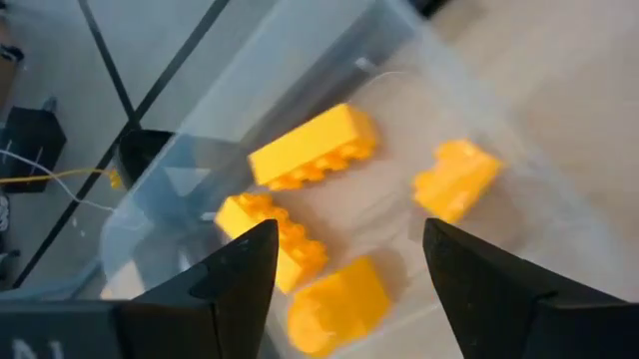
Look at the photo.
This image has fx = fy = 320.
The yellow block at <333, 139> has a depth from the camera of 158 millimetres.
To face the yellow block at <333, 139> head-on, the arm should shift in its camera frame up.
The lateral shift required before the jaws line up with the yellow block at <333, 139> is 5 millimetres left.
